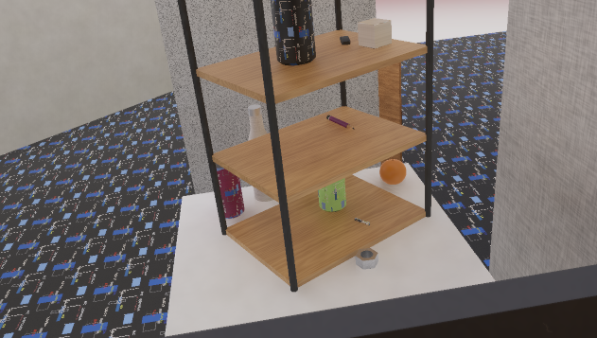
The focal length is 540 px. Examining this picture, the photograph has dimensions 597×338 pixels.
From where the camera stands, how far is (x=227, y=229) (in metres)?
1.180

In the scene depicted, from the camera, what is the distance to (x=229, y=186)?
3.944 ft

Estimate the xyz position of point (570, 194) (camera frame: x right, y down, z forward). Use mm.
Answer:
(571, 54, 1134)

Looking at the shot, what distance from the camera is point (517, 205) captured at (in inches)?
54.17

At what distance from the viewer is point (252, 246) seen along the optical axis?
1.112 meters

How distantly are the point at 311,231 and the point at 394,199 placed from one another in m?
0.217

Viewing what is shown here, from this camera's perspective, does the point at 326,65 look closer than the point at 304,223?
Yes

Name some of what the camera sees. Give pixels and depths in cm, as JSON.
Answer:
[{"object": "nut", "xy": [366, 258], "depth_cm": 102.5}, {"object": "block", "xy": [375, 33], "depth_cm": 101.2}, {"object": "jar", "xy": [292, 21], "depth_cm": 93.6}]

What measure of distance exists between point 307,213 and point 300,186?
27.4 cm

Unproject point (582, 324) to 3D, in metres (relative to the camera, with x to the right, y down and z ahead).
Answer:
(0.130, 0.071, 0.248)

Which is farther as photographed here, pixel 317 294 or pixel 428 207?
pixel 428 207

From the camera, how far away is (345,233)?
1.123 m

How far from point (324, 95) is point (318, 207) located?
52.0 centimetres

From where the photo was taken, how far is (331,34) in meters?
1.166

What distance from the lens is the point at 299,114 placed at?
165.5 cm

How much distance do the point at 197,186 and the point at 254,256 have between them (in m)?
0.670

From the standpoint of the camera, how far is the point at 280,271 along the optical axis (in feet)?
3.377
